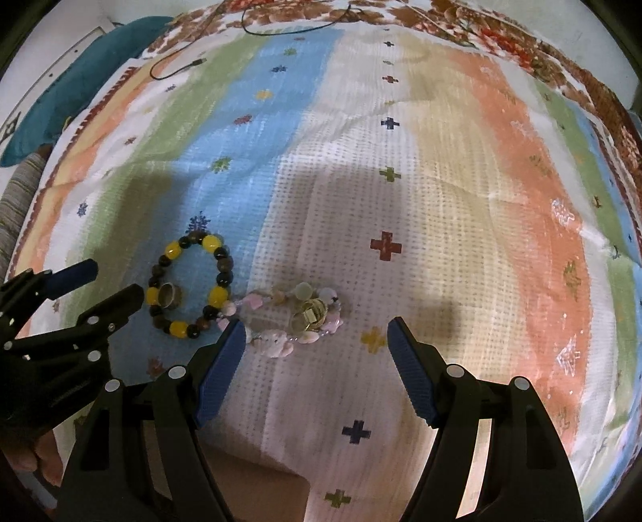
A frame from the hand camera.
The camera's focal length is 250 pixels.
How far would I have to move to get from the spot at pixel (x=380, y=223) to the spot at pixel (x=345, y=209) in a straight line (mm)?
25 mm

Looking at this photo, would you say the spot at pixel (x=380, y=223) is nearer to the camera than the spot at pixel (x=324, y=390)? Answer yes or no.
no

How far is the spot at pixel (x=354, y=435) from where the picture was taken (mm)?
115 mm

